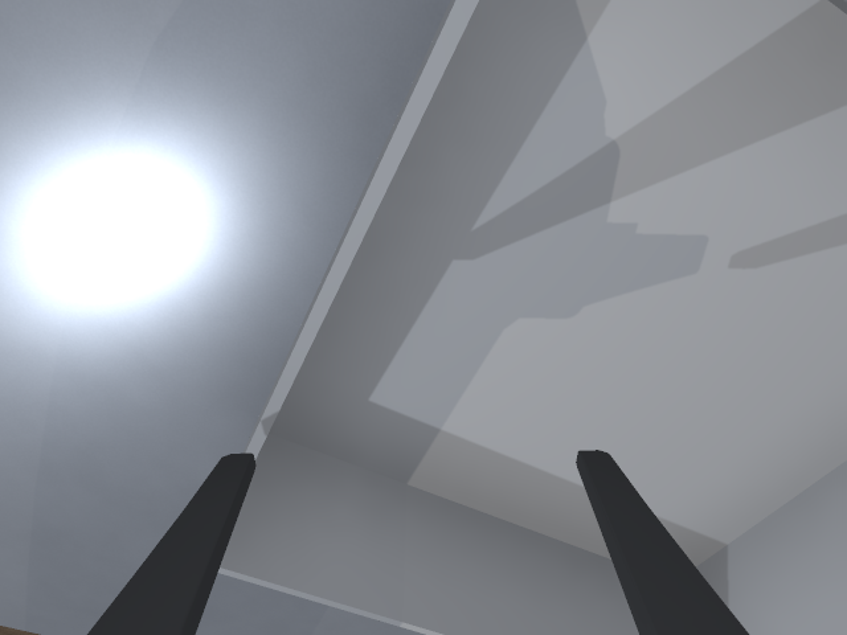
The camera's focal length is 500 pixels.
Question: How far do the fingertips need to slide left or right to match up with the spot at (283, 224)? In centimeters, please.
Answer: 3.9 cm left

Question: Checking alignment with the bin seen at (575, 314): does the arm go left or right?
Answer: Right

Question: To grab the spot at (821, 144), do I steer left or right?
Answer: Right

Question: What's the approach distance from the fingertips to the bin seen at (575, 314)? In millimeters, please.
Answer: 56 mm

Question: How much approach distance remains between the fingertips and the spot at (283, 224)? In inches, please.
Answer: 2.4 in

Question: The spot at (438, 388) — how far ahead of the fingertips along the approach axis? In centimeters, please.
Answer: 6.0 cm

